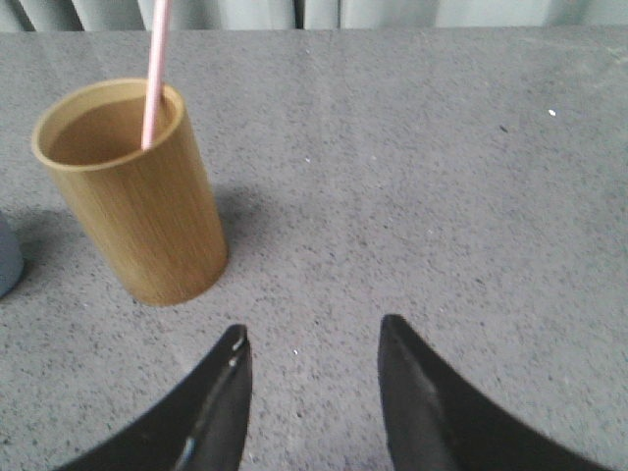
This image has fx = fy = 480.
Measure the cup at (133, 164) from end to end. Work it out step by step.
Actual span ≈ 14.7 cm
Edge pixels: (84, 88), (211, 285)
Span in pixels = √((211 − 84)² + (285 − 88)²) = 234 px
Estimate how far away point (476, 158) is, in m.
0.419
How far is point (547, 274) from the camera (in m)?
0.337
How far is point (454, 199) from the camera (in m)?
0.388
